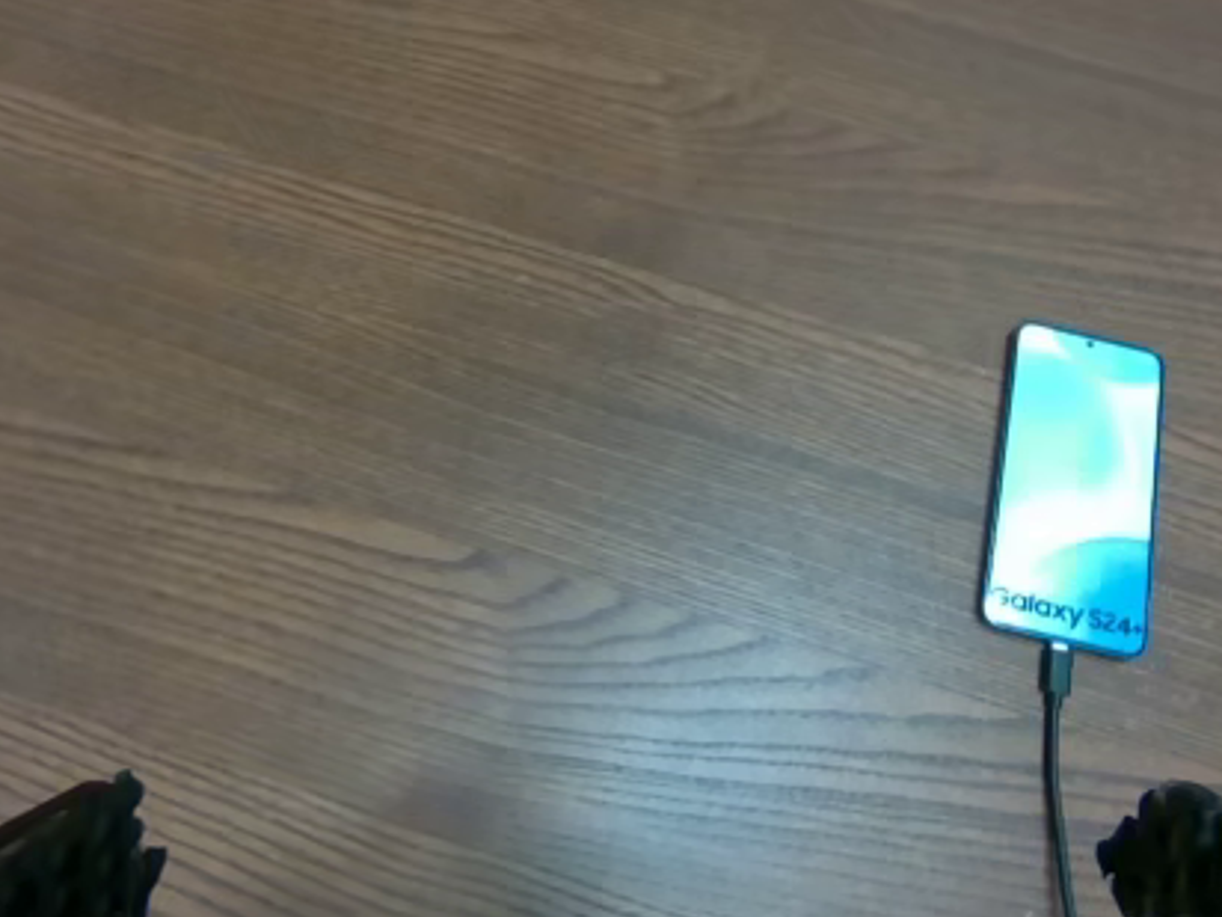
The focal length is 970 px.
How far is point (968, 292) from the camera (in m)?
0.494
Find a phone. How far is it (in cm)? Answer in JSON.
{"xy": [1081, 449], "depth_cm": 46.1}
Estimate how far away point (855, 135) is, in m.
0.521
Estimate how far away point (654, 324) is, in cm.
47.8
